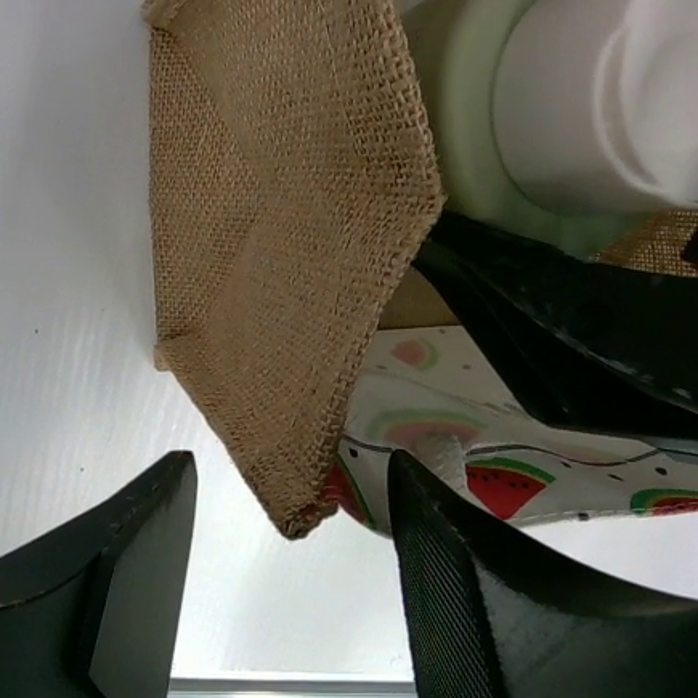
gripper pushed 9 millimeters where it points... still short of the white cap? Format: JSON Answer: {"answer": true}
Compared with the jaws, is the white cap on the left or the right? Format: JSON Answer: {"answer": "right"}
